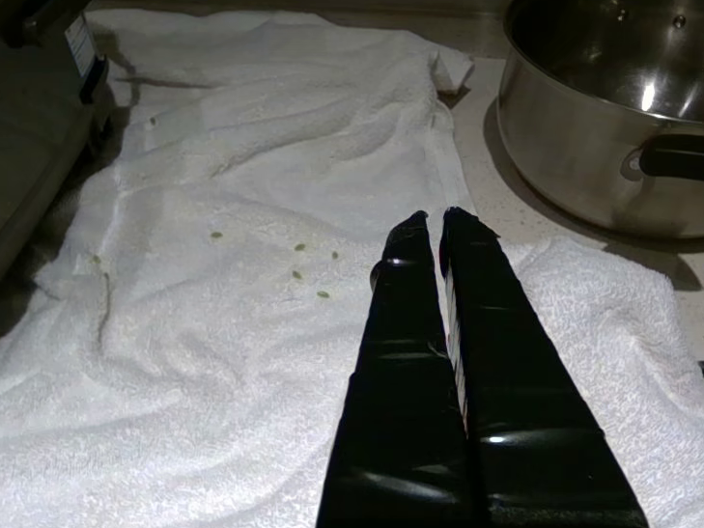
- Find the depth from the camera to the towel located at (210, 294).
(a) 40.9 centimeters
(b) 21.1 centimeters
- a
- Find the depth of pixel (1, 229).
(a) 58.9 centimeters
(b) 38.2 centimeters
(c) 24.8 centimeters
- b
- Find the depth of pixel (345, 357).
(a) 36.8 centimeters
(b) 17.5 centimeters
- a
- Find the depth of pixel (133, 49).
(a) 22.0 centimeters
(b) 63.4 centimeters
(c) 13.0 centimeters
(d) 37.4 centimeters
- b
